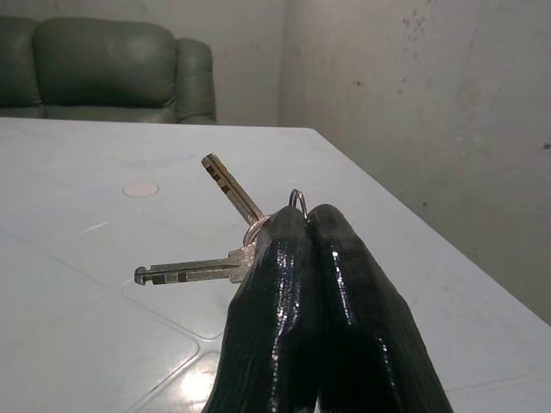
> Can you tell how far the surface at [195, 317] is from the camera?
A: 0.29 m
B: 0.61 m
A
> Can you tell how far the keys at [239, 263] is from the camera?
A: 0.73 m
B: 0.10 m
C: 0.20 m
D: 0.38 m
B
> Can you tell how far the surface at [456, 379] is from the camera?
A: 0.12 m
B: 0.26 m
B
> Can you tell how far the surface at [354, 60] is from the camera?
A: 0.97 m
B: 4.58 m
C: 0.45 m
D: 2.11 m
A
